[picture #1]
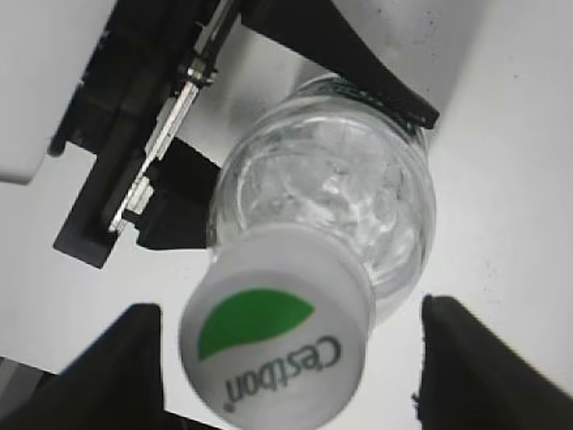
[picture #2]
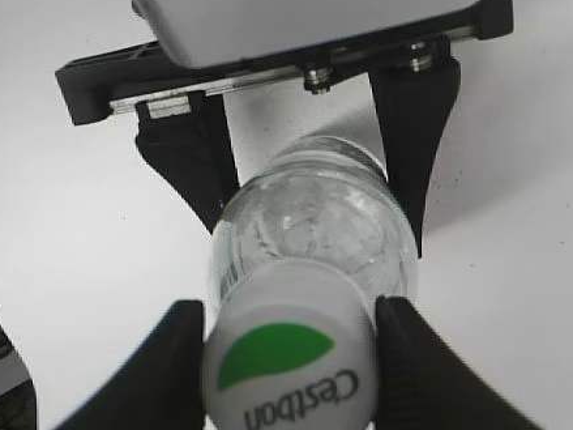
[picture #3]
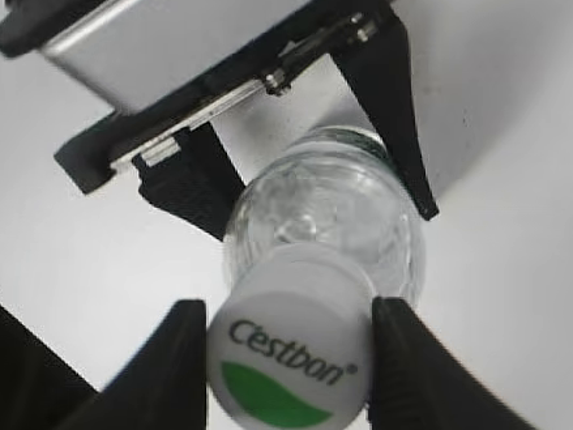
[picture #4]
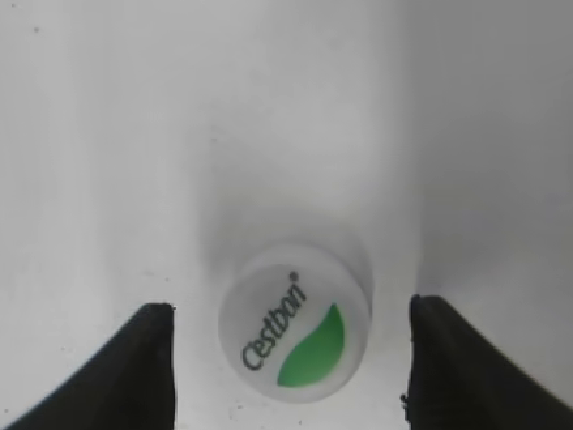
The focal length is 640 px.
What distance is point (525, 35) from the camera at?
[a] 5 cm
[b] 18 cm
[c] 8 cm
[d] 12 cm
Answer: d
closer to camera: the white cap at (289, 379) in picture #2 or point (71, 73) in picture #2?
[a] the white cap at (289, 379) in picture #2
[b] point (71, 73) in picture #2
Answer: a
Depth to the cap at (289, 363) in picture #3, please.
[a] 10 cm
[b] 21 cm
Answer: a
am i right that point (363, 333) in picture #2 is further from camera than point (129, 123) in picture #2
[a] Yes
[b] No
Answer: b
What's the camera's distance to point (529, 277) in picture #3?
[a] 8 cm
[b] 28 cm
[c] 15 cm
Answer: b
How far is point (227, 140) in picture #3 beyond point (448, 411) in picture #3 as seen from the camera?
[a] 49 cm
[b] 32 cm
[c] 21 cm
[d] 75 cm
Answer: c
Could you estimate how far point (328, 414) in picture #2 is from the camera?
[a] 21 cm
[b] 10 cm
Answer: b
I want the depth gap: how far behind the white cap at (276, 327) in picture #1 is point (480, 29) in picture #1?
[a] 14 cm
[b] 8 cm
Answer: a
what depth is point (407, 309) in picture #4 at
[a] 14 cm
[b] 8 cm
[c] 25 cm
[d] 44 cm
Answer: a
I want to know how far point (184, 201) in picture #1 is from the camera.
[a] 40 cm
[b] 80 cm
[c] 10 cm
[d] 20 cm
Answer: d
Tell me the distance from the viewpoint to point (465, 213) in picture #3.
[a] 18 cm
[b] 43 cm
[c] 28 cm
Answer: c
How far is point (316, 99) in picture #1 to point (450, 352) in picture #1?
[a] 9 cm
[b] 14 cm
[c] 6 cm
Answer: a
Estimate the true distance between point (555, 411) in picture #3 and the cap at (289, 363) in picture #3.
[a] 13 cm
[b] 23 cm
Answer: b
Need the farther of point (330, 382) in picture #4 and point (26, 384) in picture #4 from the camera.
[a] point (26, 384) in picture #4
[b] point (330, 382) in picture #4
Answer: a
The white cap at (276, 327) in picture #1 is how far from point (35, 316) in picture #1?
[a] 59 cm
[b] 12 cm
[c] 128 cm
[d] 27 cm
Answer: d
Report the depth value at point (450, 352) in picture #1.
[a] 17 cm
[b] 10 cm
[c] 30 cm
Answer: b
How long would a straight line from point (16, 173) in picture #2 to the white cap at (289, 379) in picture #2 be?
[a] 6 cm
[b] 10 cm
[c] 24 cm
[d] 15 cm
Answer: c
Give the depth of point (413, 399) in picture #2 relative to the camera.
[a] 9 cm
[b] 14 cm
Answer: a
